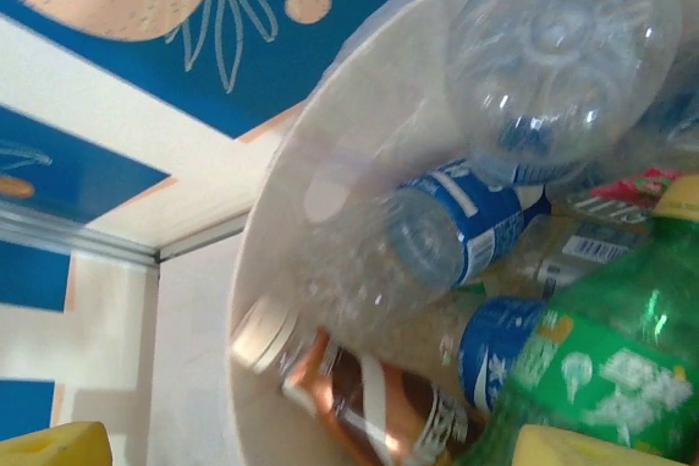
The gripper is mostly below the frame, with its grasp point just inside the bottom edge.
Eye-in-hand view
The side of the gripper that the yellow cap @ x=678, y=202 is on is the right.
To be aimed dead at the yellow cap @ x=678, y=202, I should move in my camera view up.
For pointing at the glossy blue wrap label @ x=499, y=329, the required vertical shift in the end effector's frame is down.
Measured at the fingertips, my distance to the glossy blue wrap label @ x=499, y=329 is 16.2 centimetres.
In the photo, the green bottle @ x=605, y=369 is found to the right of the gripper.
